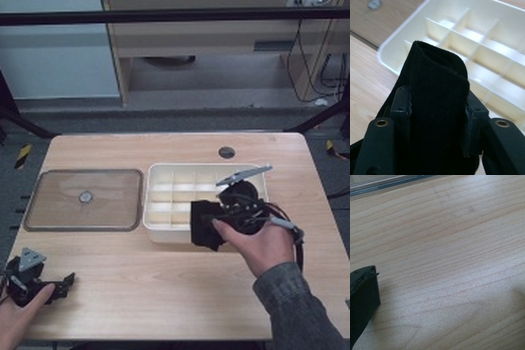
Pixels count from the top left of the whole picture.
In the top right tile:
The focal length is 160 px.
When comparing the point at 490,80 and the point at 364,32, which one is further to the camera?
the point at 364,32

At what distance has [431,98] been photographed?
0.08 m

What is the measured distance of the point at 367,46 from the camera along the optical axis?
34.4 cm

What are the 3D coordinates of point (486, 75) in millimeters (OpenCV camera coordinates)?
(88, -22, 298)

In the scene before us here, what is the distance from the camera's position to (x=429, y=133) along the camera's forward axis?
0.270ft

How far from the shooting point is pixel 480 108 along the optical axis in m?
0.08

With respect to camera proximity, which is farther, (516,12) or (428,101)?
(516,12)

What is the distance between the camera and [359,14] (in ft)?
1.26

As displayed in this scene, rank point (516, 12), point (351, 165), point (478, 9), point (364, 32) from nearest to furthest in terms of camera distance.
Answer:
point (351, 165)
point (516, 12)
point (478, 9)
point (364, 32)

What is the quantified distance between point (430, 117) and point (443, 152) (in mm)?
20

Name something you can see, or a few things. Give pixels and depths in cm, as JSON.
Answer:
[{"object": "folded black cloth", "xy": [439, 95], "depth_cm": 8.1}]

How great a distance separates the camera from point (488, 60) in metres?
0.29

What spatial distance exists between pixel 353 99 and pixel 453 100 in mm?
277

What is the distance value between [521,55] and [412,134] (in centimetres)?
29.4

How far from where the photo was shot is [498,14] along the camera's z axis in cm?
28.3

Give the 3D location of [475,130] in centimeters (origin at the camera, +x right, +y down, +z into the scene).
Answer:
(1.8, 2.0, 7.8)

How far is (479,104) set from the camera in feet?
0.27

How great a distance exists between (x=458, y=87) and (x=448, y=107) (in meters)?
0.01
